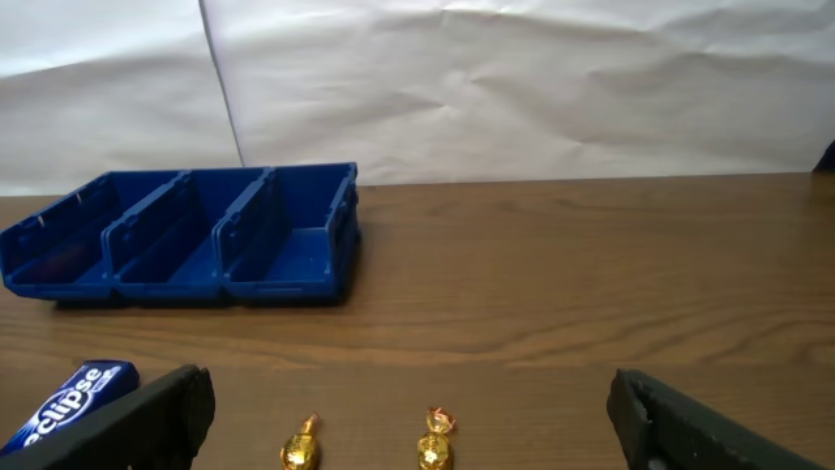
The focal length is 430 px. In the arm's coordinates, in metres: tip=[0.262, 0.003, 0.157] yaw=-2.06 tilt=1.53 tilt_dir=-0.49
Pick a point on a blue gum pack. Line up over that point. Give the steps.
Blue gum pack: at (65, 400)
Going straight down, the gripper lands: below the image
Error right in the image ≈ -0.237 m
Error up in the image ≈ 0.109 m
Image right, in the arm's axes = (cos(yaw), sin(yaw)) = (cos(-2.06), sin(-2.06)) = (-0.470, -0.883)
Image up, in the arm's axes = (-sin(yaw), cos(yaw)) = (0.883, -0.470)
Move = error right × image right + error up × image up = -0.237 × (-0.470, -0.883) + 0.109 × (0.883, -0.470) = (0.208, 0.158) m
Target = tip + move = (0.262, 0.003) + (0.208, 0.158) = (0.470, 0.161) m
Length of the move = √(0.208² + 0.158²) = 0.261 m
Lined up before moving (within 0.02 m)? 0.261 ≥ 0.02, so no
